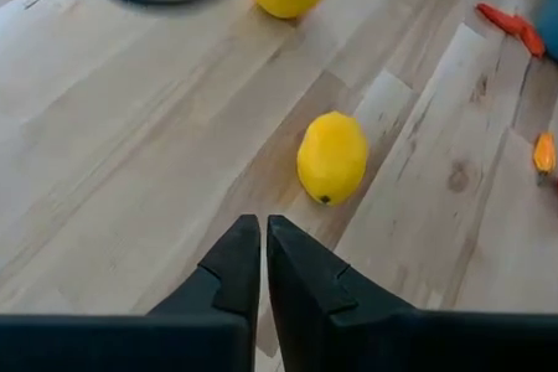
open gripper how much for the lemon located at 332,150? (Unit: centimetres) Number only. 4.6
